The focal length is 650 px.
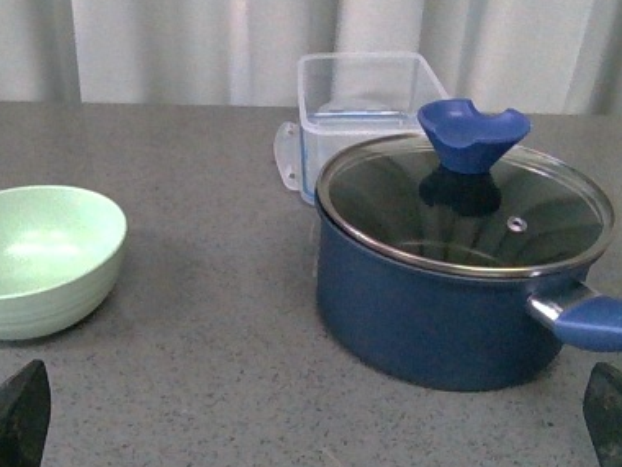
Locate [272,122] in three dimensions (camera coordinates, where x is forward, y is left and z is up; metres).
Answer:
(0.719, 0.043, 0.123)

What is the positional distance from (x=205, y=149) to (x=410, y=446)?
0.399 m

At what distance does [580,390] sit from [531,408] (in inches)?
1.37

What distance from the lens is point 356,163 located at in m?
0.426

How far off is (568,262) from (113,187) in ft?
1.290

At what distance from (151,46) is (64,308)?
0.454m

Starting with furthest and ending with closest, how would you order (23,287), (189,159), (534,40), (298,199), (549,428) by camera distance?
(534,40) > (189,159) > (298,199) > (23,287) > (549,428)

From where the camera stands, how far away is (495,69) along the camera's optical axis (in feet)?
2.473

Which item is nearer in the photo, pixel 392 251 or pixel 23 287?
pixel 392 251

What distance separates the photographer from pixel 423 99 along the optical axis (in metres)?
0.694

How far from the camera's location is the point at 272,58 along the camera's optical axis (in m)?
0.734

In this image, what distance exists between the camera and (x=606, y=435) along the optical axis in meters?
0.099

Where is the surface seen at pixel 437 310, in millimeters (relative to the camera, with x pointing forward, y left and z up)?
(343, -65, -40)

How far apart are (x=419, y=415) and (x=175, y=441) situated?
131mm

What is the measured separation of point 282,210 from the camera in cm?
55.0

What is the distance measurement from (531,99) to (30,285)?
59.0 cm

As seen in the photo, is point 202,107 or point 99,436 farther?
point 202,107

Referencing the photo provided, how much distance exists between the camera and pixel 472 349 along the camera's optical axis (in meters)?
0.356

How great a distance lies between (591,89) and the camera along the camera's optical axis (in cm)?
78.3

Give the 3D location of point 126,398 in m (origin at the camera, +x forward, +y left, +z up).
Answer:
(0.356, 0.103, -0.092)

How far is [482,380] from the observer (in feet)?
1.217

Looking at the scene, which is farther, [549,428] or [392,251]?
[549,428]

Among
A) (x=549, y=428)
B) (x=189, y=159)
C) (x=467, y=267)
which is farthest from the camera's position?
(x=189, y=159)
